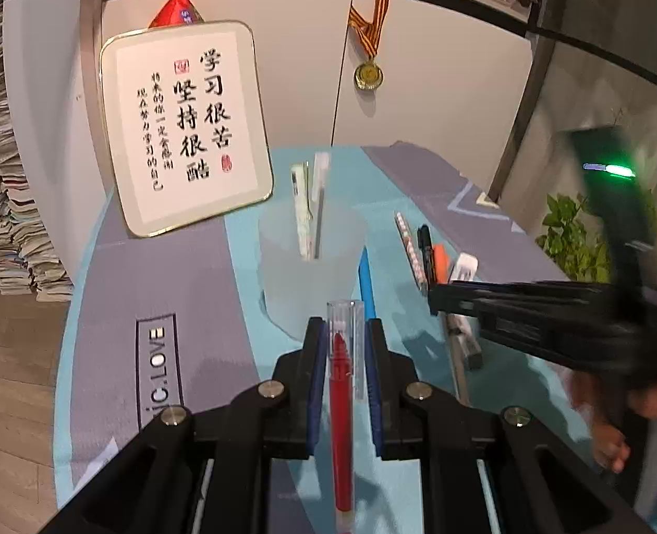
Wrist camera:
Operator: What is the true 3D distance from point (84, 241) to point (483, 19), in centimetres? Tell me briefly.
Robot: It's about 115.4 centimeters.
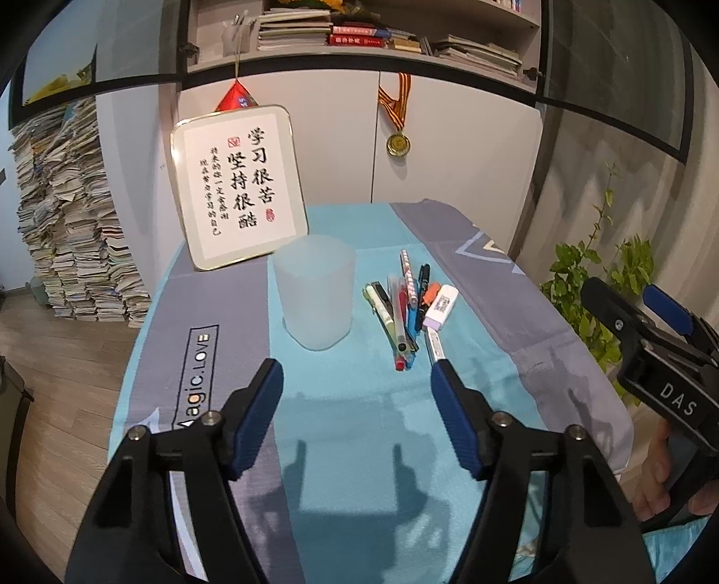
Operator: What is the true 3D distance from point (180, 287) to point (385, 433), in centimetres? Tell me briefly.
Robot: It's about 33.2 centimeters.
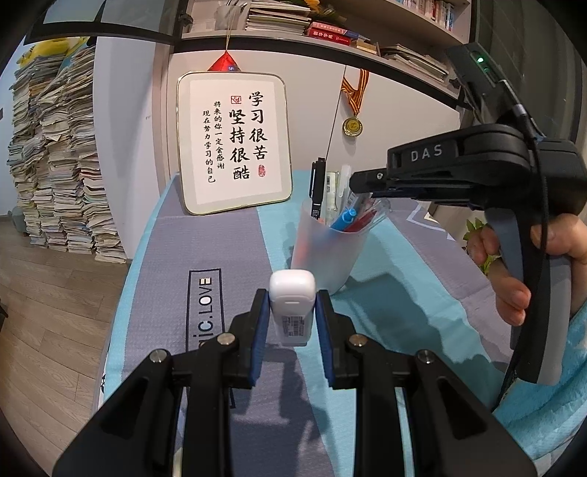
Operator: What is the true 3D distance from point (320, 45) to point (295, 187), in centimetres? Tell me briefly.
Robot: It's about 46.4 centimeters.
